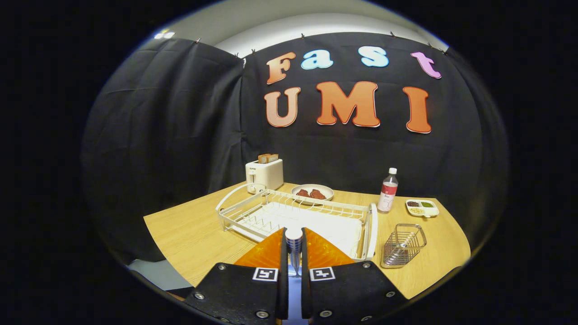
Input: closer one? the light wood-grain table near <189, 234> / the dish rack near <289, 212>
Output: I'd say the light wood-grain table.
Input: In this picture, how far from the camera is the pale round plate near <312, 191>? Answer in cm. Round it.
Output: Somewhere near 69 centimeters.
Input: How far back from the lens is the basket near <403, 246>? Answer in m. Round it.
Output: 0.17 meters.
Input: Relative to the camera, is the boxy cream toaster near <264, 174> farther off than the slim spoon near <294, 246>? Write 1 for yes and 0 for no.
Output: 1
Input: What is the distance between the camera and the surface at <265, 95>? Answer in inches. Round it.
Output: Roughly 36 inches.
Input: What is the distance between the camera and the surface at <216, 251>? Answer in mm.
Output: I'd estimate 277 millimeters.
